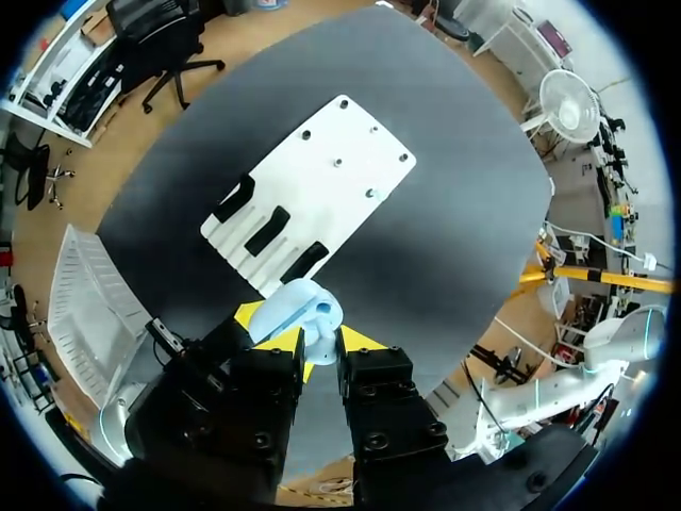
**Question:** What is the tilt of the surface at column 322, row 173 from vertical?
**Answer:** 90 deg.

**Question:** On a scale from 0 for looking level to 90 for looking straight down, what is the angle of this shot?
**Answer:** 80 deg.

